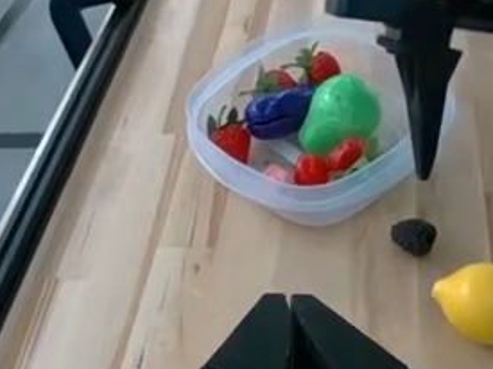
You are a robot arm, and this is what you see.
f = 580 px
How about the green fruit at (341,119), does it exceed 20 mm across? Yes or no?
Yes
